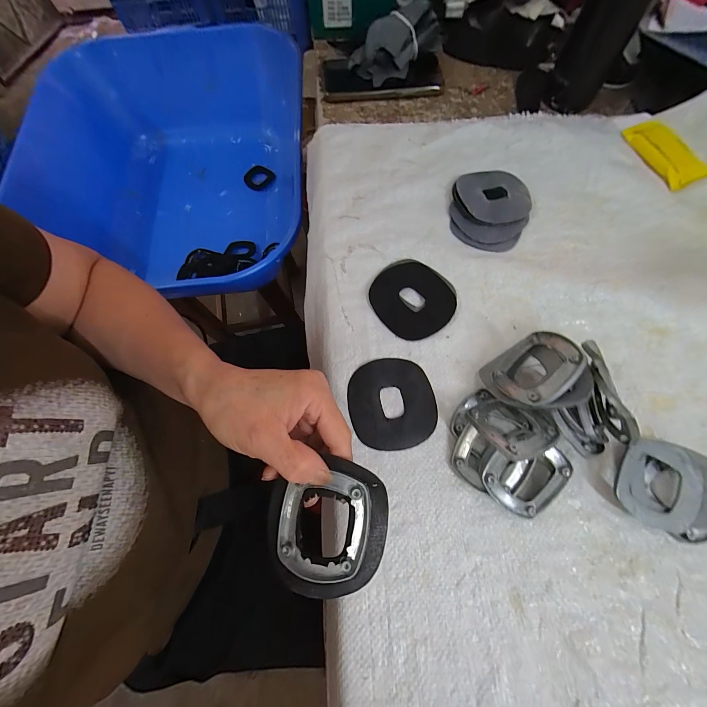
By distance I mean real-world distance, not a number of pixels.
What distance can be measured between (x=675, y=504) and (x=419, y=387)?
211mm

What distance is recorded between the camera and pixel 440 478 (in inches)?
10.17

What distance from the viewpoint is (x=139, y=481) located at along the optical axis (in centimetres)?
23.2

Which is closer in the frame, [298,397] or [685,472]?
[298,397]

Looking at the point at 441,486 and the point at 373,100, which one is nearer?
the point at 441,486

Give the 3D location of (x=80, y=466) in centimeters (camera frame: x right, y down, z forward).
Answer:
(-16.1, 6.6, 18.1)

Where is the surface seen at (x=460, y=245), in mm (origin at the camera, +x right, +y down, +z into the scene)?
(117, -118, 334)

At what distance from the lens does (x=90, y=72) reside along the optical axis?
621mm

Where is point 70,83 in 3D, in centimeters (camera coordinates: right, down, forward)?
(-56.4, -53.8, 61.1)

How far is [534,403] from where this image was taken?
23.0 cm

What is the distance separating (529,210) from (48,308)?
1.490 feet

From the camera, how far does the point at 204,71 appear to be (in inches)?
27.86

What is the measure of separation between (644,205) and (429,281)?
273 millimetres

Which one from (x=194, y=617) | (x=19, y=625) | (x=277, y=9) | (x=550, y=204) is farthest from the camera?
(x=277, y=9)

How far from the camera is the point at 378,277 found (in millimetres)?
320

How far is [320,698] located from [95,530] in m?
0.913

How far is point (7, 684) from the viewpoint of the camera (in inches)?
5.76

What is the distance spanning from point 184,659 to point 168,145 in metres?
0.957

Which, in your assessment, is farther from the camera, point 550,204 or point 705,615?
point 550,204

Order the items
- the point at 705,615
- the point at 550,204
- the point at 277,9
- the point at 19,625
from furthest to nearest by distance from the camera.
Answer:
the point at 277,9 → the point at 550,204 → the point at 705,615 → the point at 19,625

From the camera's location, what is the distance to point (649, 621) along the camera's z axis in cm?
22.3

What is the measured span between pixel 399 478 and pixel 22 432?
0.240 metres

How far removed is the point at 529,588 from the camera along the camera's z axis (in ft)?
0.754
